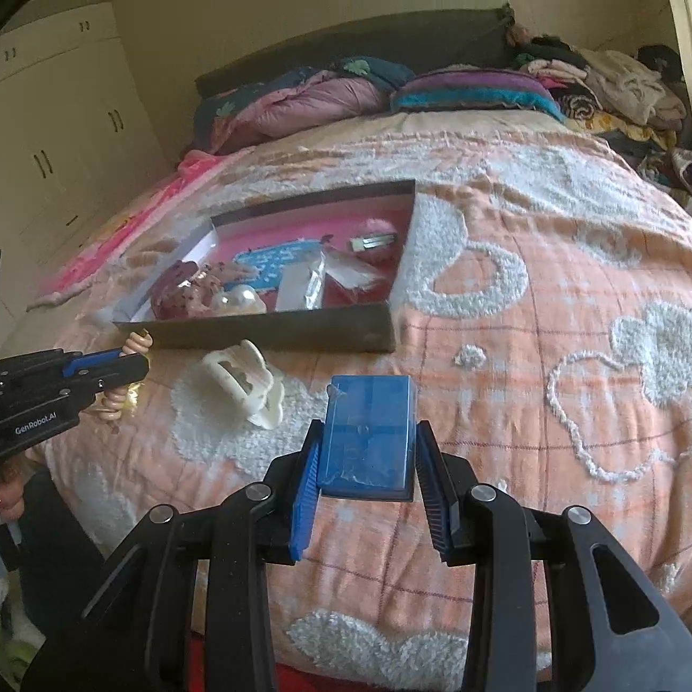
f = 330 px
Relative to the camera, the small blue box located at (371, 426) sits at a depth of 10.6 centimeters.
The small blue box located at (371, 426) is roughly 3.0 centimeters across.
